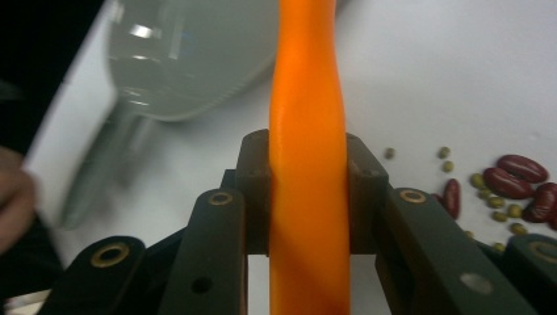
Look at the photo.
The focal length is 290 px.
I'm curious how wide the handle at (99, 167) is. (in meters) 0.023 meters
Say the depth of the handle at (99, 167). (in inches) 7.7 inches
